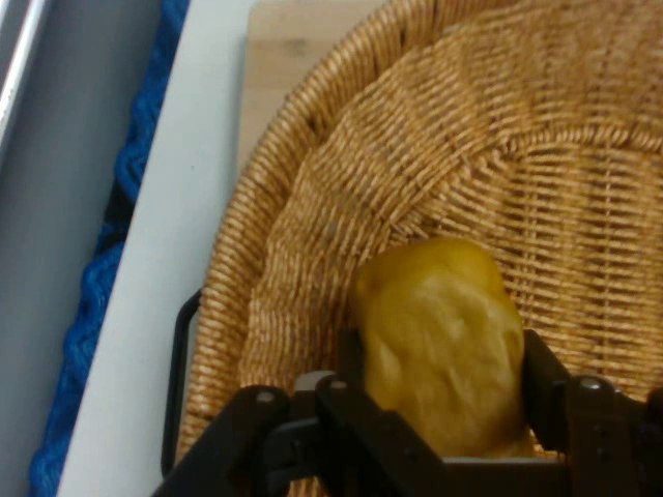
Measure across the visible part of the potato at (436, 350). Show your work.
Physical size ≈ 4.1 cm
Edge pixels: (364, 357), (523, 342)
Apparent size = √((523 - 364)² + (357 - 342)²) = 160 px
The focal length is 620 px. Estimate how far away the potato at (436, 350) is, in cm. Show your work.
Distance from the camera = focal length × physical size / apparent size = 620 × 4.1 / 160 = 15.9 cm
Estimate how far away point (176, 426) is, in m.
0.253
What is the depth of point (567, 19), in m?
0.217
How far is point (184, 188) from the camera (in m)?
0.275
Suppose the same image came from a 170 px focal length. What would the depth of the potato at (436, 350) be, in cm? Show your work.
Distance from the camera = focal length × physical size / apparent size = 170 × 4.1 / 160 = 4.4 cm
